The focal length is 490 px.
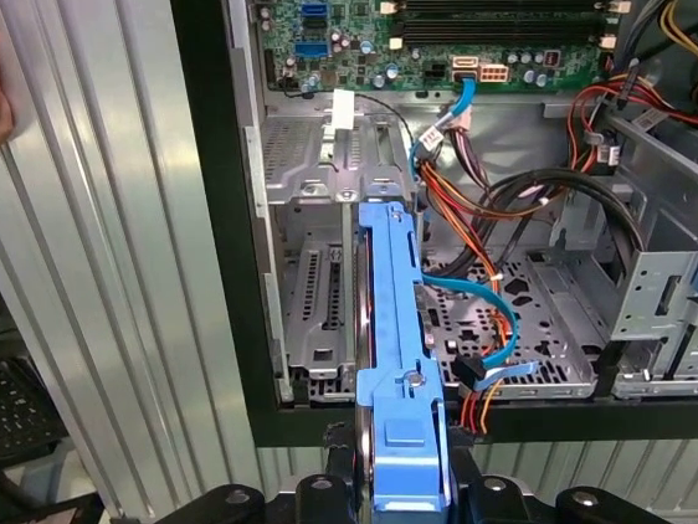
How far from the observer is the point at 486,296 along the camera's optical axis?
12.39 inches

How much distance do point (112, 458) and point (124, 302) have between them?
0.815 ft

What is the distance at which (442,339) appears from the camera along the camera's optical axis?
352 mm

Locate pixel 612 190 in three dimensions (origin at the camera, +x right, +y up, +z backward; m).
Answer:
(0.181, 0.049, -0.330)

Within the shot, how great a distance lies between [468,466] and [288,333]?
223mm

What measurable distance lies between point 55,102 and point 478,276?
0.363 m

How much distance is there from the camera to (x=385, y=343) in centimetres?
15.4

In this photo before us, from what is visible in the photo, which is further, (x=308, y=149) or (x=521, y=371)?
(x=308, y=149)

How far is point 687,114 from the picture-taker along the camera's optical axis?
12.68 inches

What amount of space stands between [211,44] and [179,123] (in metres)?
0.215

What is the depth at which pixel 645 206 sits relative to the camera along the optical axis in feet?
0.999

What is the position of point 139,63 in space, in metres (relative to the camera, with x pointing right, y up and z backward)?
(-0.155, 0.147, -0.364)

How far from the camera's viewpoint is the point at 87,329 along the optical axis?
1.629 ft

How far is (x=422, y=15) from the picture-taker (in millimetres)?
322

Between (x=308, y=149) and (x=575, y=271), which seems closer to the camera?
(x=308, y=149)

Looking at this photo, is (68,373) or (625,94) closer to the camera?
(625,94)

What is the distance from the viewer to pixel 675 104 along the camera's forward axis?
1.179ft

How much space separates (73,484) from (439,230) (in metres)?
0.750

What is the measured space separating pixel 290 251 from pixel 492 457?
0.382 meters

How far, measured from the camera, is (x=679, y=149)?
0.333 meters

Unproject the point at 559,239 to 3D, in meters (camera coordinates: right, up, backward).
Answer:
(0.161, 0.018, -0.370)

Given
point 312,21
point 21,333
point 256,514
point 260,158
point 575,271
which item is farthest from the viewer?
point 21,333

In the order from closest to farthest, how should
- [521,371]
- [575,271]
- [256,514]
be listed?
[256,514] → [521,371] → [575,271]
